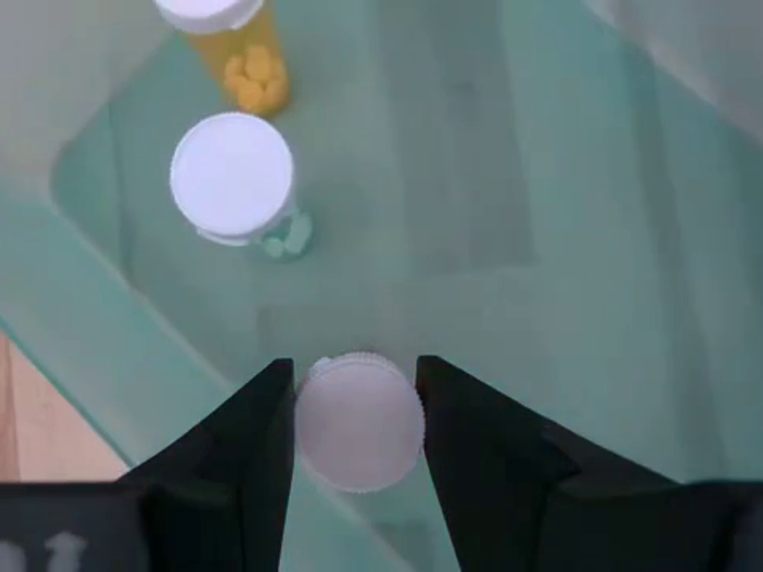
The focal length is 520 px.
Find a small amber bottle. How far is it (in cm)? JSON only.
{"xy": [229, 26], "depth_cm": 11.4}
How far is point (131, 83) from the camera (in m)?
0.178
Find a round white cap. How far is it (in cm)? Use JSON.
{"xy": [232, 166], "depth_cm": 10.5}
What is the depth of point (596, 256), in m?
0.157
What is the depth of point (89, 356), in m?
0.175
